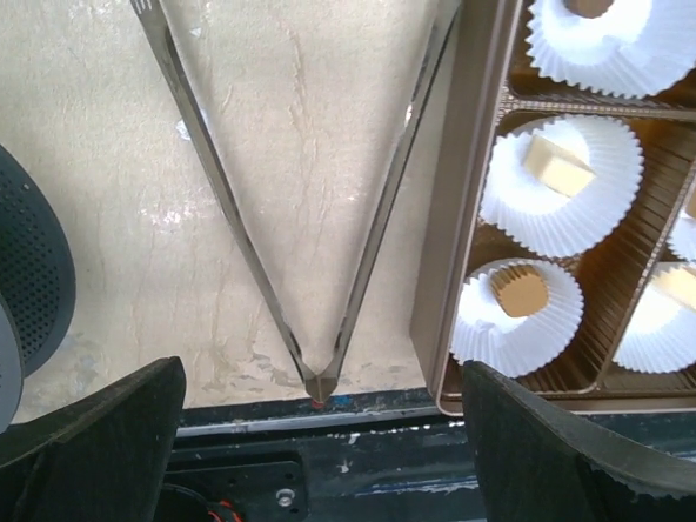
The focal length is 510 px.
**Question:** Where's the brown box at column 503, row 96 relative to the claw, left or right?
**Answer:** right

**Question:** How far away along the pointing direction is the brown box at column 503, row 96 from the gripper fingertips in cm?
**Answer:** 10.2

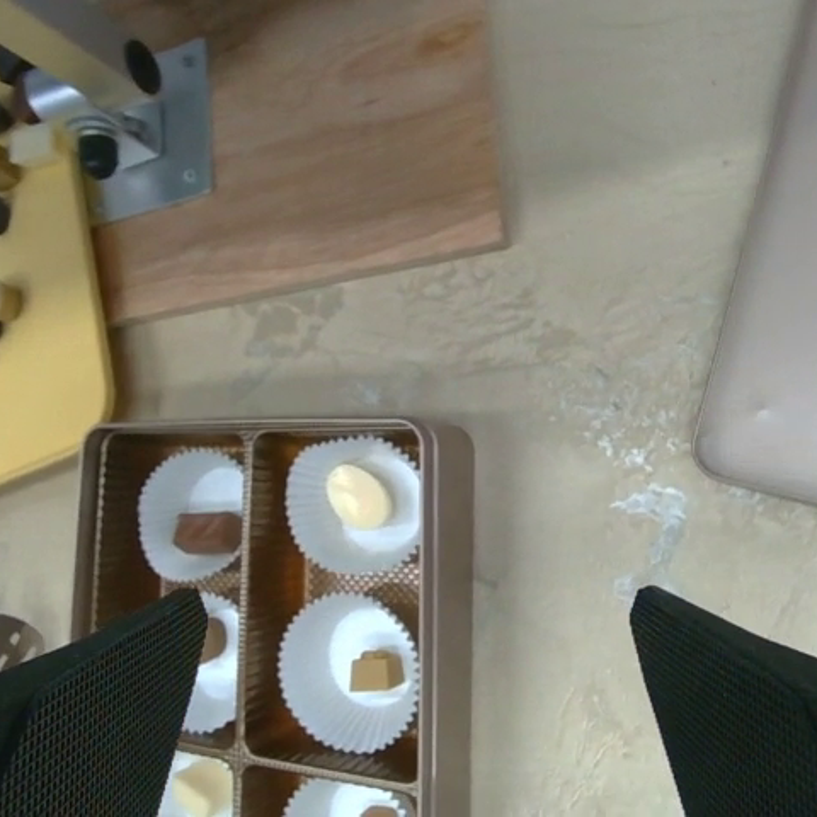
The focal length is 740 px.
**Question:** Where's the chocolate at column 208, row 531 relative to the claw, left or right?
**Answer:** left

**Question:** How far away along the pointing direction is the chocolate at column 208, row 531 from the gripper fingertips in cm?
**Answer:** 17.2

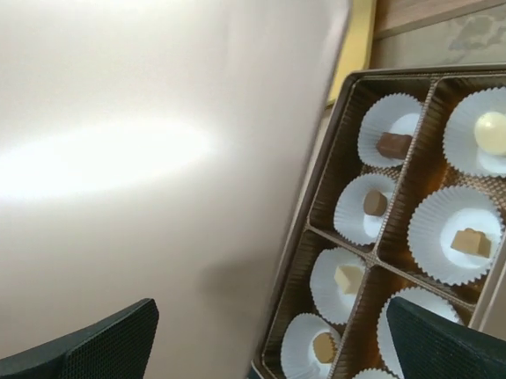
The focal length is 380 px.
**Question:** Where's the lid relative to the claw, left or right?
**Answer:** left

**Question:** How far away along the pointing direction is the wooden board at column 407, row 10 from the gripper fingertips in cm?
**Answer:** 33.7

